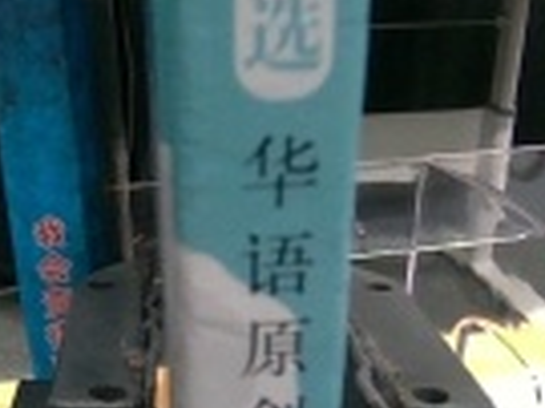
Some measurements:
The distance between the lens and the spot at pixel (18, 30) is 3.7 inches.
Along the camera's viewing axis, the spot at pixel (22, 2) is 3.7 inches out.
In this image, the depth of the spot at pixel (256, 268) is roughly 2.5 inches.
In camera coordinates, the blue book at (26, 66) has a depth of 3.8 inches.
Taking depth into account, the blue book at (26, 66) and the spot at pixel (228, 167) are 1.7 inches apart.
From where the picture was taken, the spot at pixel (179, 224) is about 2.5 inches away.
